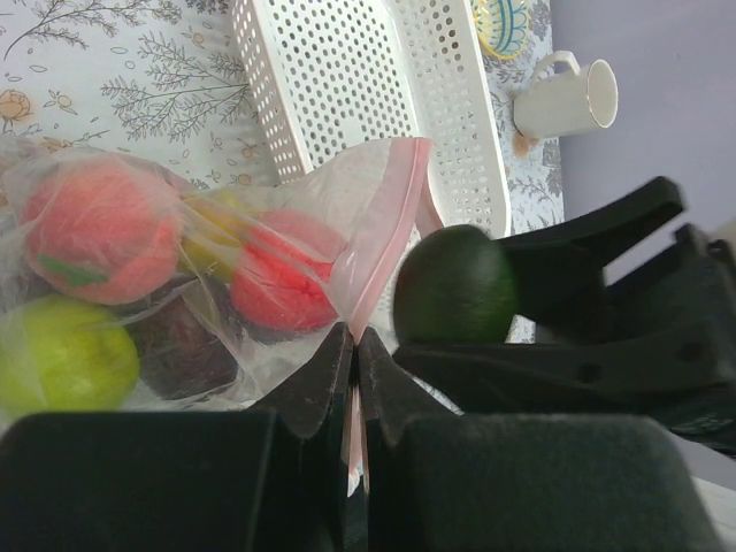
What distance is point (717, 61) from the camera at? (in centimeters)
58.7 cm from the camera.
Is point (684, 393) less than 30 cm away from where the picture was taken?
yes
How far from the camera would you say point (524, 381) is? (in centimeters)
About 17.6 cm from the camera.
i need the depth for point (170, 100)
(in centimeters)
35.3 cm.
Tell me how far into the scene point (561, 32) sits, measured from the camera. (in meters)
Approximately 0.720 m.
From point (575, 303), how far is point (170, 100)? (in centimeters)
Around 32.6 cm, point to point.
